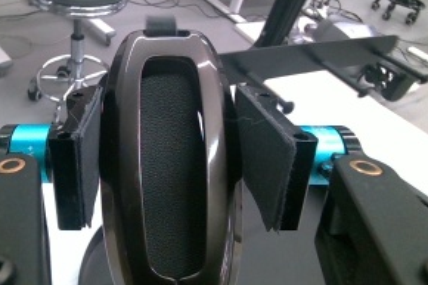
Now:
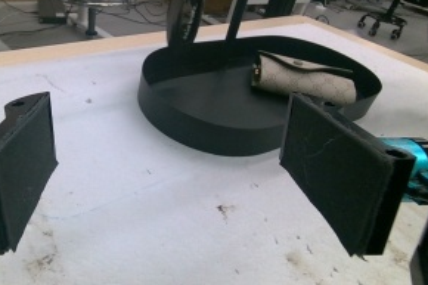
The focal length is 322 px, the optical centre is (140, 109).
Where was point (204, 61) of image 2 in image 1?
hidden
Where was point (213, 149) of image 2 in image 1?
out of view
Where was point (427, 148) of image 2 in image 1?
on the gripper
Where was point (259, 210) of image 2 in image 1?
out of view
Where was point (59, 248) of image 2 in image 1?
out of view
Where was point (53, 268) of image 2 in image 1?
out of view
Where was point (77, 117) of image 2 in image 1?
out of view
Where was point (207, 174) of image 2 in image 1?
out of view
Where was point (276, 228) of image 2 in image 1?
out of view
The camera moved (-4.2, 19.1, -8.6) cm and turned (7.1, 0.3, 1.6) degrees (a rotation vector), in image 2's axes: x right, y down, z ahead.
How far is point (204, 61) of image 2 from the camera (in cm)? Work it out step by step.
In image 1: hidden, so can't triangulate
Estimated depth ≈ 39.5 cm
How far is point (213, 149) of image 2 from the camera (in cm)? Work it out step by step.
In image 1: out of view, so can't triangulate
Estimated depth ≈ 26.4 cm
